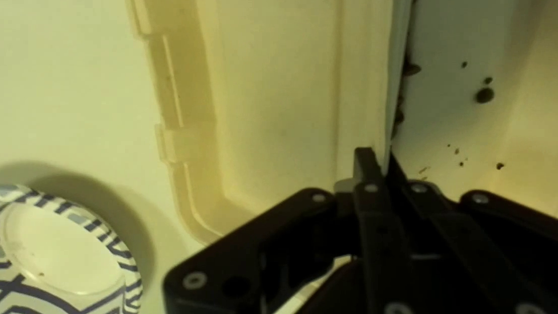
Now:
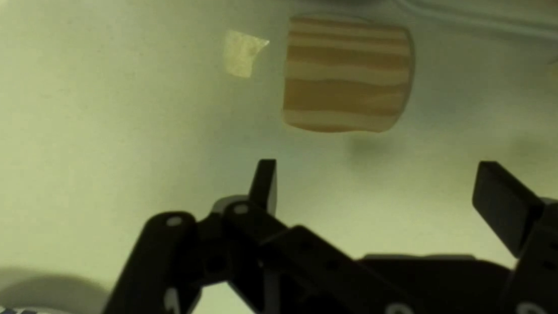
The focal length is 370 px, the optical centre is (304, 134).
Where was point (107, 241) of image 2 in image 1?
[114, 151]
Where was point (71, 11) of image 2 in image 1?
out of view
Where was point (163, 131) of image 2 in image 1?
hidden
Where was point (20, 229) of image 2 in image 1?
[47, 131]
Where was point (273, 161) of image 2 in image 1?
on the gripper
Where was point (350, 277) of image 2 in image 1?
on the gripper
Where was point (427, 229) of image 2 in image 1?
hidden
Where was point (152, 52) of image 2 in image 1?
out of view
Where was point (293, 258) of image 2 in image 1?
on the gripper
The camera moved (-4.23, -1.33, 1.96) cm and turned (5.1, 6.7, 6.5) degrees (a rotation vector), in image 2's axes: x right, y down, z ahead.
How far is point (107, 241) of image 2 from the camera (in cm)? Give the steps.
Same point in image 1: (114, 151)
Lens distortion: small
Without the rotation = (114, 151) rotated by (-5.1, -6.7, -6.5) degrees = (59, 212)
Parallax in x = 59 - 107 = -48 px
Pixels from centre = 59 - 304 = -245 px
Depth = (focal length × move right - pixels from centre × move ahead) / parallax = (370 × (-4.23) - (-245) × 1.96) / (-48) = (-1565.1 - (-480.2)) / (-48) = -1084.9 / (-48) = 22.6 cm
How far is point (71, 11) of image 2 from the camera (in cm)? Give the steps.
Same point in image 1: out of view, so can't triangulate
Depth ≈ 18.6 cm
